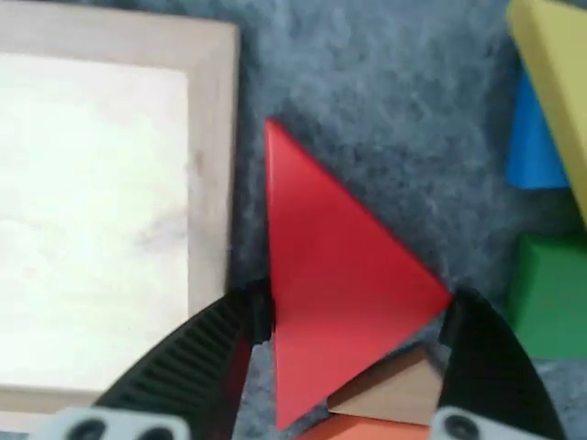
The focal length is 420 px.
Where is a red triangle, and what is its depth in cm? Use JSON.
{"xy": [338, 266], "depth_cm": 10.7}
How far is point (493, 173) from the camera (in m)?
0.10
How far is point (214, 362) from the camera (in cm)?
8.9
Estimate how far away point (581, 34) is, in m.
0.07
